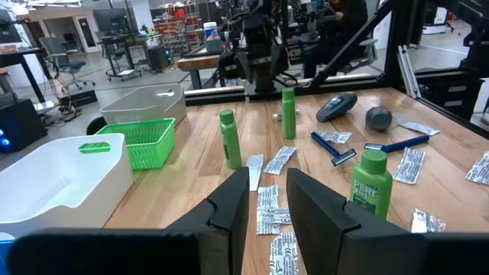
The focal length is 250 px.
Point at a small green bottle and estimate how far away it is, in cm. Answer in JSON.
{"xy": [287, 91], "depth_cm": 45.6}
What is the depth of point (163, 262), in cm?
3.6
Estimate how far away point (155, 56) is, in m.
3.910
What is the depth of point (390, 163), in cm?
38.4
